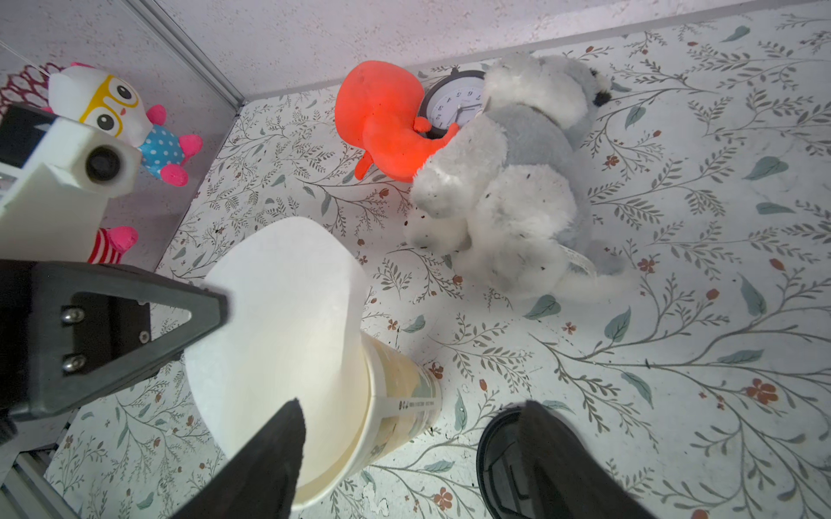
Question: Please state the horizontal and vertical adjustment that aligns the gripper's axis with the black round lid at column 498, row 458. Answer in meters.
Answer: 0.068 to the right, 0.153 down

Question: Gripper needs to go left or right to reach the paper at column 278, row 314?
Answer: left

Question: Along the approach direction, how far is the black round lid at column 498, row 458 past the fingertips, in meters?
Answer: 0.078

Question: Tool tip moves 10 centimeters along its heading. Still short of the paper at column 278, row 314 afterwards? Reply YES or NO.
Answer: NO

